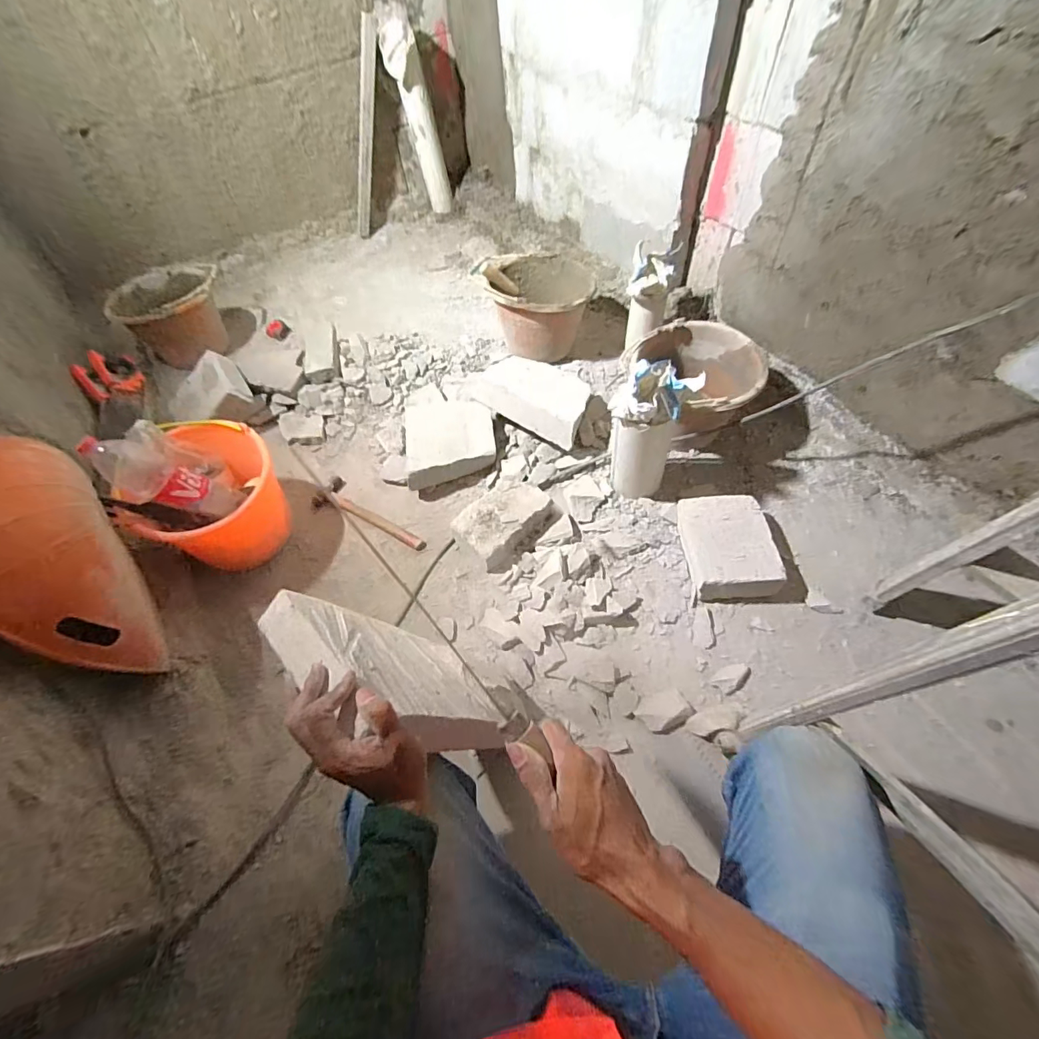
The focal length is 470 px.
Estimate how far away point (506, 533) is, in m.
0.98
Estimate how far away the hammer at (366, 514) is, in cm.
106.8
